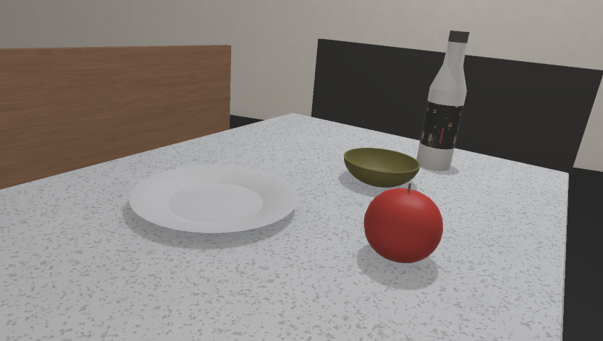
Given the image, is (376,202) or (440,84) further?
(440,84)

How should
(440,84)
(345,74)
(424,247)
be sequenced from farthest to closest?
(345,74)
(440,84)
(424,247)

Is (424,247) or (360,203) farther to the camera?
(360,203)

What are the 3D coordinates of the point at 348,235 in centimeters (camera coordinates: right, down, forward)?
(5.4, 7.5, 48.3)

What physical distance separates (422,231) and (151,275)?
0.845 feet

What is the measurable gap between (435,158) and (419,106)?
1.062 ft

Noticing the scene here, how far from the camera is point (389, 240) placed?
40.5cm

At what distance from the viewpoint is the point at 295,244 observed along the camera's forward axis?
45.6cm

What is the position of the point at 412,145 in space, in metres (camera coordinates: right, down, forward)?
(0.229, -0.051, 0.863)

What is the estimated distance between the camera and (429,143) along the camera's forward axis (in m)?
0.72

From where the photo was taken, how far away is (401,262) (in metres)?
0.42

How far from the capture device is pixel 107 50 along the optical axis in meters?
0.83

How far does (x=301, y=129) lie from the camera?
91.6cm

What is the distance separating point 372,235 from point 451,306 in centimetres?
9.7

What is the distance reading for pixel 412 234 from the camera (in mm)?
397

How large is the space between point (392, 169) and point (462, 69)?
0.20 metres

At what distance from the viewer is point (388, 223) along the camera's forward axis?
0.40 meters

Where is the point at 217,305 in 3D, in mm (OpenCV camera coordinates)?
(-71, 114, 352)

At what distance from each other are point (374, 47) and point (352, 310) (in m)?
0.81

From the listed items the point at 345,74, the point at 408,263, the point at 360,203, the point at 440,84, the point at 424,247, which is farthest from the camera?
the point at 345,74

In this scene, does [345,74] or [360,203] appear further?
[345,74]

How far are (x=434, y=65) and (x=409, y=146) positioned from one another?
23.9 cm

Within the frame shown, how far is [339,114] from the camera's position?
3.702 feet
